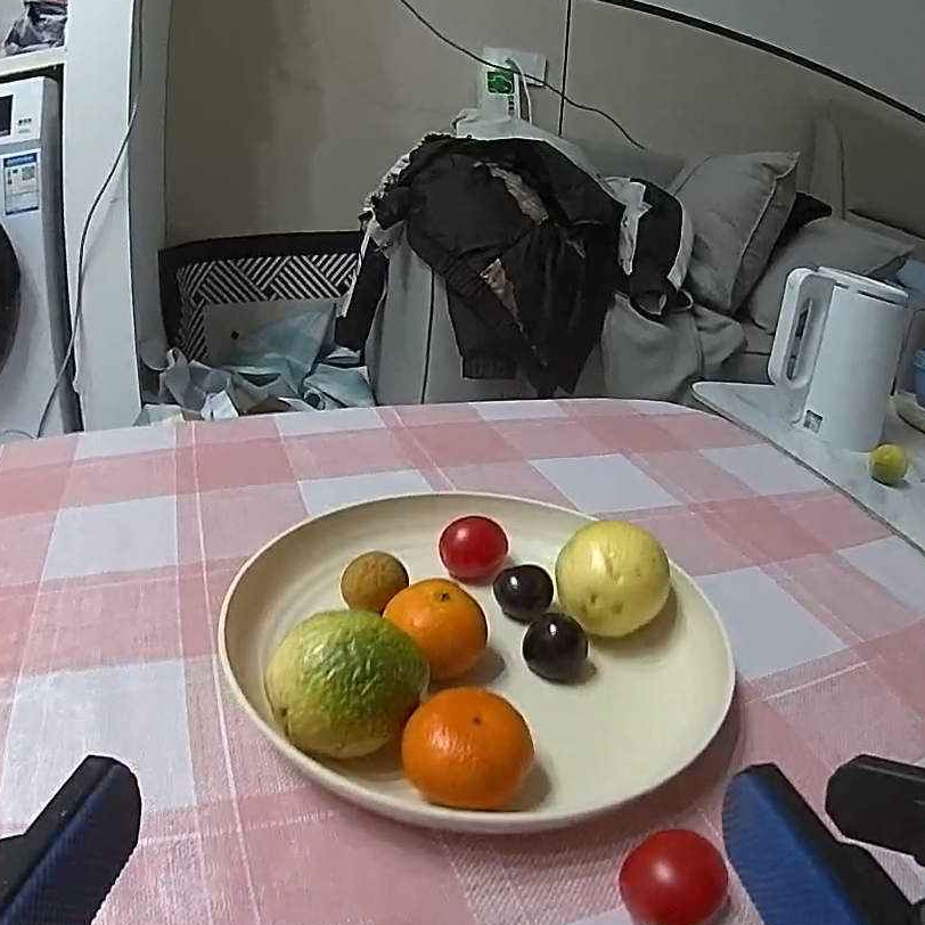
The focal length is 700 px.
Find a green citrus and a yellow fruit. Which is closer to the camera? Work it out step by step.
Green citrus: at (344, 681), depth ≈ 20.2 cm
Yellow fruit: at (612, 576), depth ≈ 26.5 cm
Comparison: 20.2 < 26.5
Answer: green citrus
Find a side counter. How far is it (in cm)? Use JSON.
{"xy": [841, 469], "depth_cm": 72.1}
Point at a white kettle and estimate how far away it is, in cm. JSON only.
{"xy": [837, 360], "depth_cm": 74.5}
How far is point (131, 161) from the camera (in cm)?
104.6
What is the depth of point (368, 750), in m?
0.21
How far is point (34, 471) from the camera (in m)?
0.41
